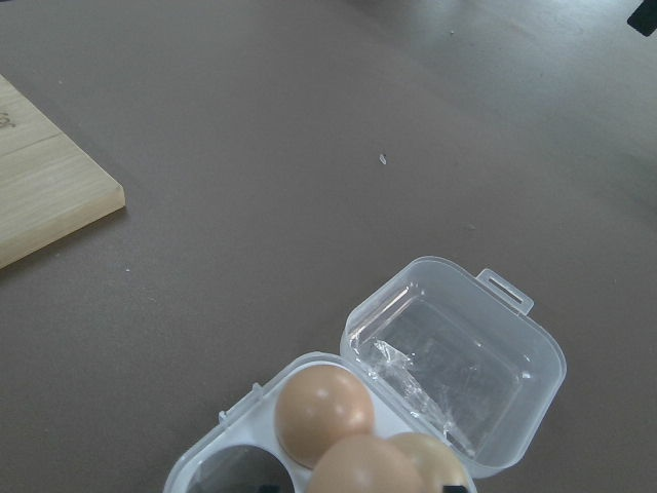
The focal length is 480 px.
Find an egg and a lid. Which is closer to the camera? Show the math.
Egg: pixel (324, 406), depth ≈ 18.5 cm
Lid: pixel (448, 339), depth ≈ 28.6 cm
Depths: 18.5 < 28.6
Closer: egg
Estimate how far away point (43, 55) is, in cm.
39.1
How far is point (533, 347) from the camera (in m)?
0.275
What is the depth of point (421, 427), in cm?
21.2
